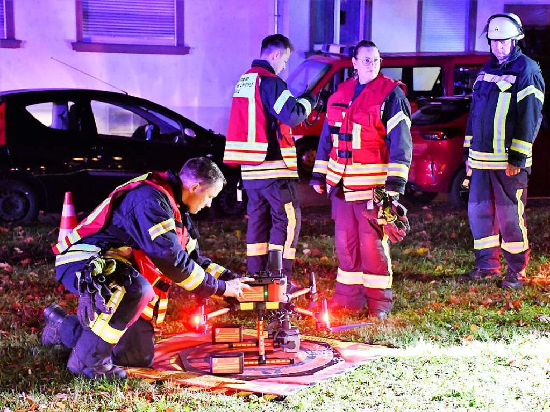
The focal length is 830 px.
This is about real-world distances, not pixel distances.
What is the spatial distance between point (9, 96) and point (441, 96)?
5692mm

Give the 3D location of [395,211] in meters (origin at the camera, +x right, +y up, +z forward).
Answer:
(0.87, -0.04, 6.02)

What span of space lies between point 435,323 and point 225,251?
9.94ft

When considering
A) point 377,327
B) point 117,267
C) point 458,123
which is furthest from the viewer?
point 458,123

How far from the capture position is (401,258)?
27.6ft

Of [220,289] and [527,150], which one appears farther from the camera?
[527,150]

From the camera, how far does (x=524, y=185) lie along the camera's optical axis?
7.16 m

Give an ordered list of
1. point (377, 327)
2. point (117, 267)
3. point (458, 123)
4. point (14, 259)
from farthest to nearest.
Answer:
point (458, 123) → point (14, 259) → point (377, 327) → point (117, 267)

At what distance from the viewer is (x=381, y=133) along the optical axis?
20.4 feet

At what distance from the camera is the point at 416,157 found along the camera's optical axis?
34.1ft

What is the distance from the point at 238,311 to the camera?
254 inches

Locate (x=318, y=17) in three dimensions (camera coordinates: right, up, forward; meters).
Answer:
(0.84, 3.69, 16.28)

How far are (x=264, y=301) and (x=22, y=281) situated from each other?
3.11 metres

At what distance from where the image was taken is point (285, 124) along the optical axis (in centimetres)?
645

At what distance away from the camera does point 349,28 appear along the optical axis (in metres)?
17.2

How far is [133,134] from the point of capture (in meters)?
10.3

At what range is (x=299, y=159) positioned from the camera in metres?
12.4

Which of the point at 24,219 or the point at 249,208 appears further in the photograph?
the point at 24,219

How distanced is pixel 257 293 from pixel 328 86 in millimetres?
7817

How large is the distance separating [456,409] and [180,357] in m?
1.87

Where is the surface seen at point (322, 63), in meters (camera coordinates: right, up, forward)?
(0.73, 2.18, 12.76)

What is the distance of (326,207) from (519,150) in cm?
471

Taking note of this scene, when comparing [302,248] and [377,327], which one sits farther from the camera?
[302,248]
